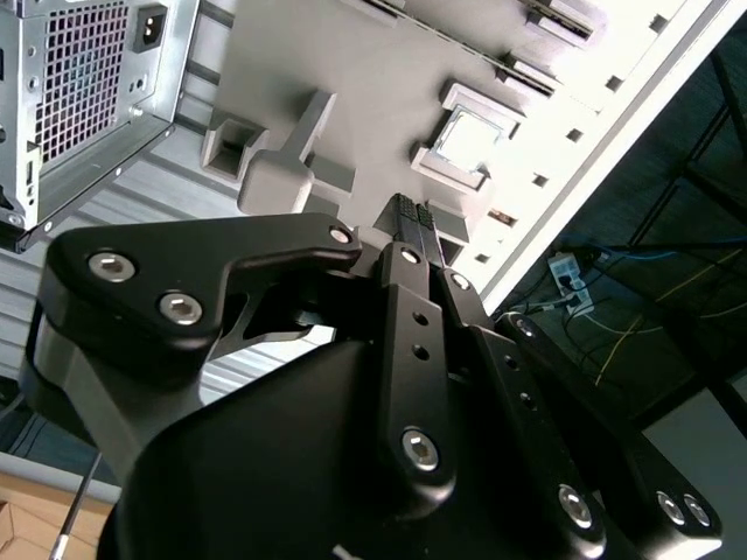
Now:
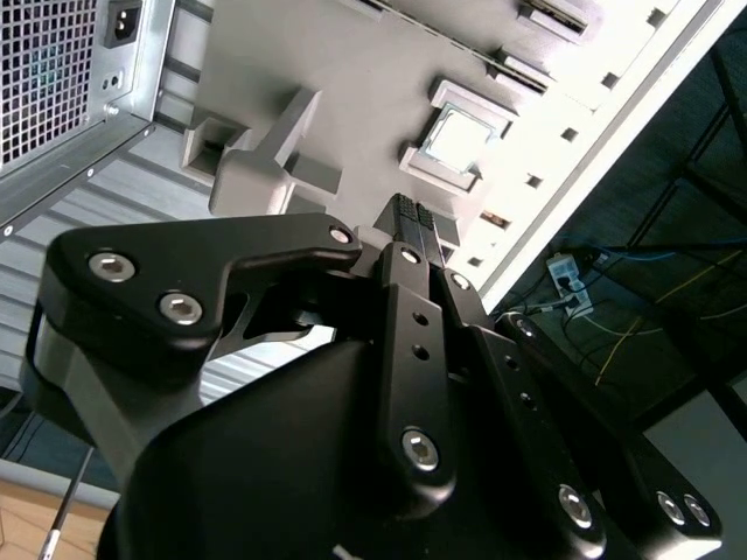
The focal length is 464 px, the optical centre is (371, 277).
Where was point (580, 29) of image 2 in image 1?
[586, 35]
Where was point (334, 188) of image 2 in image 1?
[348, 187]
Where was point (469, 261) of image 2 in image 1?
[477, 258]
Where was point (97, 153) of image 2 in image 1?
[124, 153]
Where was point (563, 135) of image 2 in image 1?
[568, 136]
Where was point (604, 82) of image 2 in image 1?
[608, 85]
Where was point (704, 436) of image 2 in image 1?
[704, 434]
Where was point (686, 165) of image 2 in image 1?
[686, 165]
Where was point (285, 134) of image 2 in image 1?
[307, 135]
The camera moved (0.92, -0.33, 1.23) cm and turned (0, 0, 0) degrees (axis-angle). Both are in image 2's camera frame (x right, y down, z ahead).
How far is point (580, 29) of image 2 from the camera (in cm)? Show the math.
Match in image 1: (586, 35)
Lens distortion: small
Corrected for the turn = (586, 35) rotated by (0, 0, 0) degrees = (586, 35)
Disparity in x = 586 - 580 = 6 px, too small to triangulate
Depth: about 25.4 cm
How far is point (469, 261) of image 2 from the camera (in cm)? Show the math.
Match in image 1: (477, 258)
Lens distortion: small
Corrected for the turn = (477, 258) rotated by (0, 0, 0) degrees = (477, 258)
Disparity in x = 477 - 469 = 8 px, too small to triangulate
Depth: about 38.7 cm
